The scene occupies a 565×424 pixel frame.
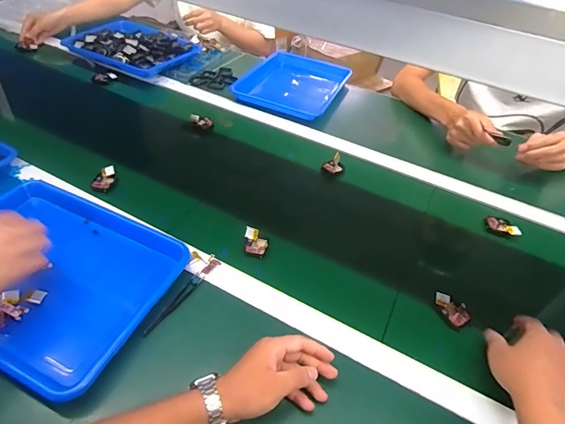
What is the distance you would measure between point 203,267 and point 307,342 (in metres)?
0.21

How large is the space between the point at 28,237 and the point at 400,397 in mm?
487

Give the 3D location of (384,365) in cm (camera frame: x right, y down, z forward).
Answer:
(13.0, 19.7, 49.8)

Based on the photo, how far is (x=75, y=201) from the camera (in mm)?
600

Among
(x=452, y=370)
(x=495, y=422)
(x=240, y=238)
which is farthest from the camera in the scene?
(x=240, y=238)

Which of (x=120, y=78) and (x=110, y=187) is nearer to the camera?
(x=110, y=187)

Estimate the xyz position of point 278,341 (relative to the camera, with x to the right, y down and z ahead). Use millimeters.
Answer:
(-5, 146, 431)

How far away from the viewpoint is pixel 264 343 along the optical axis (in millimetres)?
429

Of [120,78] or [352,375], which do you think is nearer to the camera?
[352,375]

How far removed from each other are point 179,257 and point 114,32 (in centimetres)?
87.2

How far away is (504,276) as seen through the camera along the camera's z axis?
3.554ft

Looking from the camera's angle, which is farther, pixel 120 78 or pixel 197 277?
pixel 120 78

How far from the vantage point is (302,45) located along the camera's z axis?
94.31 inches

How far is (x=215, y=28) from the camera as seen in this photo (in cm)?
118.2

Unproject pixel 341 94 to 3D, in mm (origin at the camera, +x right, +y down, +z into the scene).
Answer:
(159, -320, 1037)

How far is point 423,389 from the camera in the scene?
1.568 feet

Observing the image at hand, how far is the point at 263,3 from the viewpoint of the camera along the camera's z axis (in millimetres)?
319

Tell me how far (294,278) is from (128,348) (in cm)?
27.2

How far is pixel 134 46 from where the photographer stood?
1.00 m

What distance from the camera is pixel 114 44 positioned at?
1007 mm

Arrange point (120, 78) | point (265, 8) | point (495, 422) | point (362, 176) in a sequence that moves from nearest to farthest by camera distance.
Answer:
point (265, 8), point (495, 422), point (362, 176), point (120, 78)

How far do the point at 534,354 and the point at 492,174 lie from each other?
515mm

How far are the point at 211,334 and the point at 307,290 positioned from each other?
17.0 cm
